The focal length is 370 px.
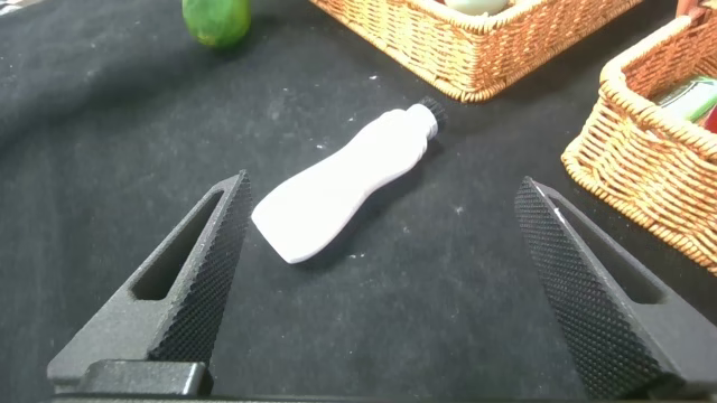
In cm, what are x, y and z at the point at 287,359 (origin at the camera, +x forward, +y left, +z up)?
(19.7, 3.7, -8.4)

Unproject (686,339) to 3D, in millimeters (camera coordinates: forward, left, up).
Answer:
(70, -65, -26)

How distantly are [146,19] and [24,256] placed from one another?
0.33 metres

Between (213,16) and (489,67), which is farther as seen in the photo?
(213,16)

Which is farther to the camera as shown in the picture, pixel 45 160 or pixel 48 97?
pixel 48 97

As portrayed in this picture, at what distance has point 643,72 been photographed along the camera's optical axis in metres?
0.22

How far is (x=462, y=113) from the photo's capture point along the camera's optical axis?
289 millimetres

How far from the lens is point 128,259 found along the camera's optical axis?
9.77 inches

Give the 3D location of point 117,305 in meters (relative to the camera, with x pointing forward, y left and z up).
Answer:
(0.077, 0.051, -0.021)

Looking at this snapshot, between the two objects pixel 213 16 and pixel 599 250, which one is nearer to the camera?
pixel 599 250

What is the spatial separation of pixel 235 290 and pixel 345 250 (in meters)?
0.07

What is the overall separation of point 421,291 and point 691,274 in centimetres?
14.6

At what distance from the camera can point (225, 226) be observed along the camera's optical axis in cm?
10.3

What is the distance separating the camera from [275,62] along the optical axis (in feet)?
1.19

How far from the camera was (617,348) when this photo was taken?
0.251 ft

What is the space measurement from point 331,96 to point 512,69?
15.2cm

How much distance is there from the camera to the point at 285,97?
328 mm

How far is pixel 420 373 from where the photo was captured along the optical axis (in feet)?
0.61

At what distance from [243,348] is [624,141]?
0.24m

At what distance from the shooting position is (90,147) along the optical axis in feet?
1.05

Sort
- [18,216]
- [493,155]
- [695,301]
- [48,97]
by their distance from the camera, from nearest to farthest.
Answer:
[695,301] < [493,155] < [18,216] < [48,97]

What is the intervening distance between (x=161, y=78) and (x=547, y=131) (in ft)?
1.19

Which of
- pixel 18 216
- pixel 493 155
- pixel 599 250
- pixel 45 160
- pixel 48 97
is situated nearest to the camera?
pixel 599 250
